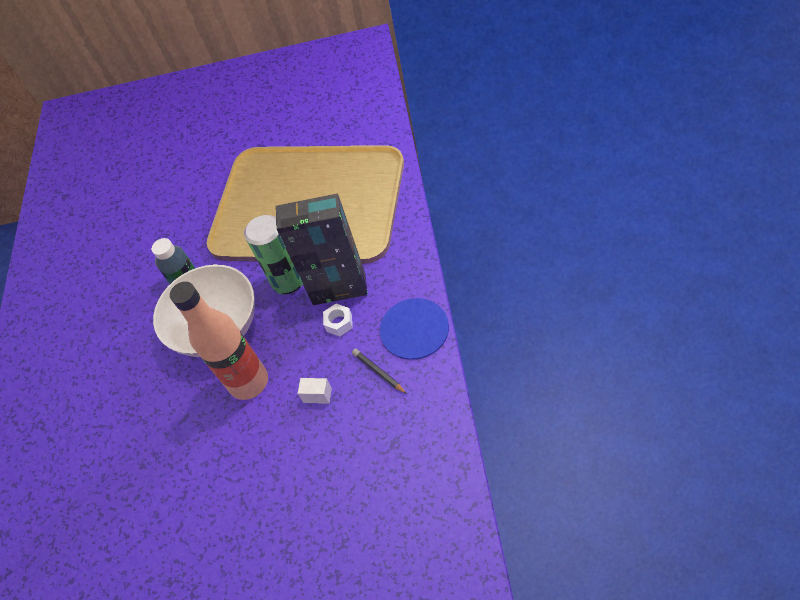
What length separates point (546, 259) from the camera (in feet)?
5.862

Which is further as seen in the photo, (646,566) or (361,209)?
(646,566)

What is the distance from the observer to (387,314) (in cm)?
103.7

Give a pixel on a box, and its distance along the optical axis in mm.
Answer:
(322, 248), 960 mm

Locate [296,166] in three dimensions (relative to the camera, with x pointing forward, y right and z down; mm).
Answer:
(1231, -179, -231)

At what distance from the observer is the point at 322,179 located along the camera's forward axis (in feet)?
3.952

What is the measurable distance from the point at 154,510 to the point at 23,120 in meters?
1.358

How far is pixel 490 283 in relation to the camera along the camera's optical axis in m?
1.774

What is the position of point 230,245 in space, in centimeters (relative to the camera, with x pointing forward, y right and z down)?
(115.6, -27.5, -8.8)

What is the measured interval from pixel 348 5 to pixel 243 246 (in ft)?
1.797

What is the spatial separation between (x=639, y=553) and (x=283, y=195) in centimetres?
95.8

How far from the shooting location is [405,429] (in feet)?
3.083

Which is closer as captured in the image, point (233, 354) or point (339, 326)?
point (233, 354)

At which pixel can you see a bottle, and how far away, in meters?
(171, 259), 1.061 meters

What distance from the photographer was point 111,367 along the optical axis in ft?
3.498

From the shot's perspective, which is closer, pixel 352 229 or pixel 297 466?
pixel 297 466

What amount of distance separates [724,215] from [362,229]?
1.086m

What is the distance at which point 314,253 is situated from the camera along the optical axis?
96.7cm

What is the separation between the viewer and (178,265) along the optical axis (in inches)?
42.10
